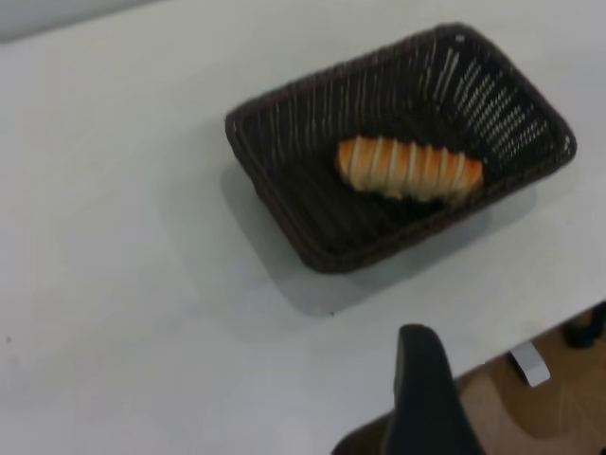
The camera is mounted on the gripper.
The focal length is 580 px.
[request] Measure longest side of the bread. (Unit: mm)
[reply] ~145 mm
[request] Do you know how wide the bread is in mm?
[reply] ~55 mm
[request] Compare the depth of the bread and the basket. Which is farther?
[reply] the basket
